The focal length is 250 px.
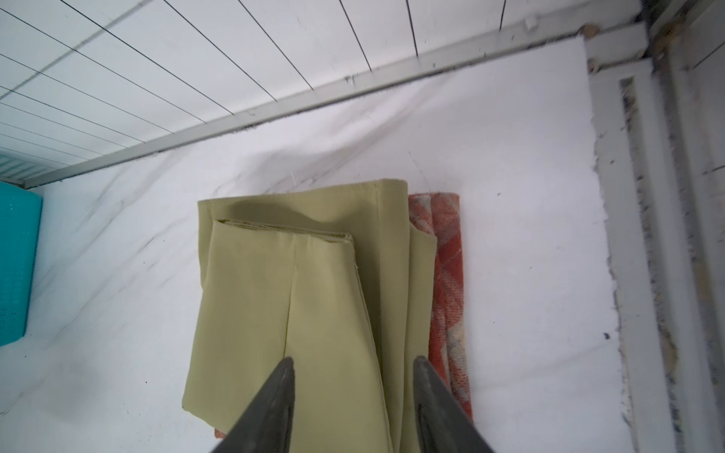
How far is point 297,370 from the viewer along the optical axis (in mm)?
180

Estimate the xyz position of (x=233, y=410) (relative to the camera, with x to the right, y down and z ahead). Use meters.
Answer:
(-0.098, 0.141, 0.208)

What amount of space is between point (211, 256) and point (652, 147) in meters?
0.342

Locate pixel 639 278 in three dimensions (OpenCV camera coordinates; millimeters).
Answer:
(192, 33, 169)

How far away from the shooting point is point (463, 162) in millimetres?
220

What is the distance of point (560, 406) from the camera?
6.89 inches

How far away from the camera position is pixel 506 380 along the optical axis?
18.8 centimetres

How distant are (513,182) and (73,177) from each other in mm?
712

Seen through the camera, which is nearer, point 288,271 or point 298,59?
point 288,271

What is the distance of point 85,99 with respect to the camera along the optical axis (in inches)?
12.96

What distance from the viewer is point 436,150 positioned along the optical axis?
230mm

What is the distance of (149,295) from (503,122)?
470 mm

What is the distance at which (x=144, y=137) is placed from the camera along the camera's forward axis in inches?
15.81

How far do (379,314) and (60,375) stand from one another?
1.932 feet

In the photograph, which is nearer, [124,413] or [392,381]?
[392,381]

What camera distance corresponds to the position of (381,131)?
25.3 centimetres

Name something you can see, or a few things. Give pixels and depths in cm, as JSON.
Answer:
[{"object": "folded plain olive-khaki cloth skirt", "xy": [293, 293], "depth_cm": 18.6}]

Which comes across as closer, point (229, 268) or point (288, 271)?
point (288, 271)
